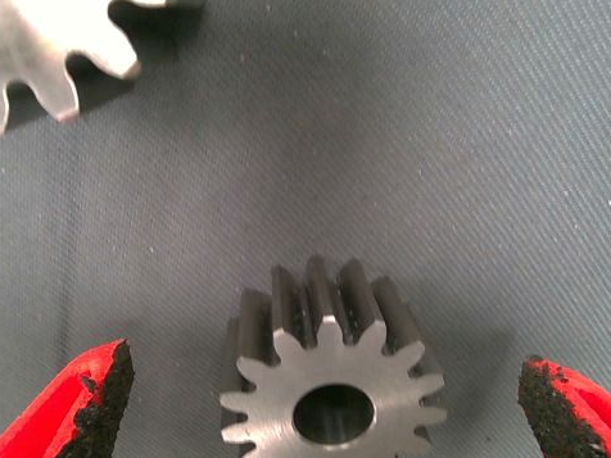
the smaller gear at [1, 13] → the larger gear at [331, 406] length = 3.3 inches
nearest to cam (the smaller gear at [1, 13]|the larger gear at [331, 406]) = The smaller gear
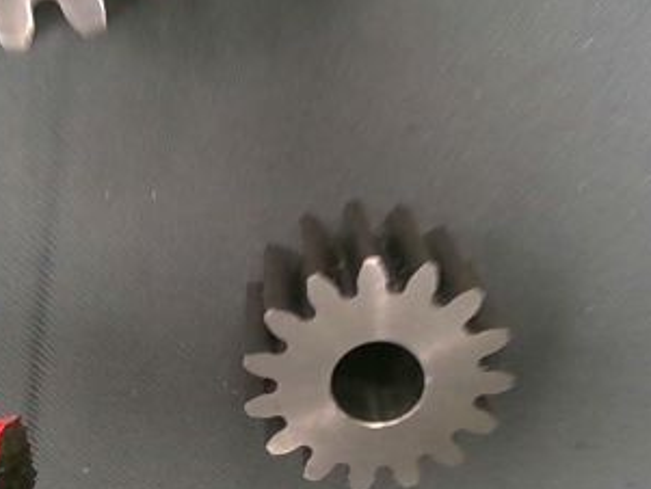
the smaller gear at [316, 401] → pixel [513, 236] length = 1.9 inches
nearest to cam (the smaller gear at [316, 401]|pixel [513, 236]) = The smaller gear at [316, 401]
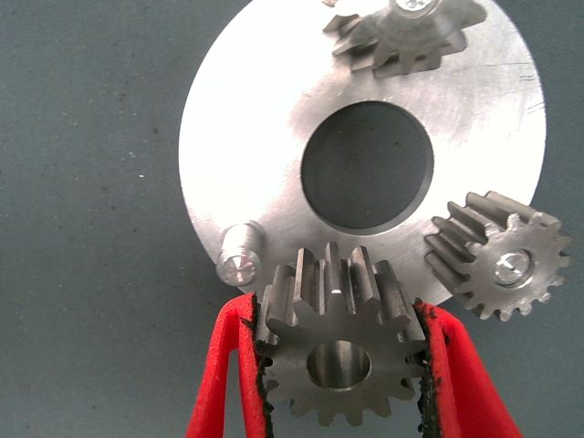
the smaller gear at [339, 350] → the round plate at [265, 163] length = 2.9 inches
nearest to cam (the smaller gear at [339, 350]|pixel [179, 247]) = The smaller gear at [339, 350]
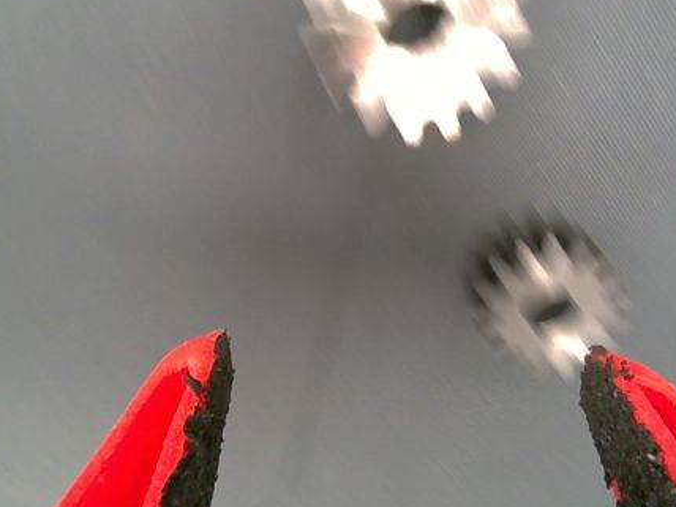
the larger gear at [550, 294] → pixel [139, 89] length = 5.2 inches
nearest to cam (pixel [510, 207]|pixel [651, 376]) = Pixel [651, 376]
